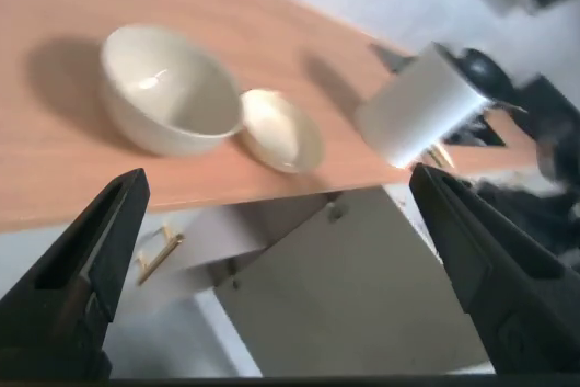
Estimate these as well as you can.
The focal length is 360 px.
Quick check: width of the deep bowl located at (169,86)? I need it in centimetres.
around 14 centimetres
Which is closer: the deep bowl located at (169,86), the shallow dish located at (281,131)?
the deep bowl
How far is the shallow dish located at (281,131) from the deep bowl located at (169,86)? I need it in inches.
around 8 inches
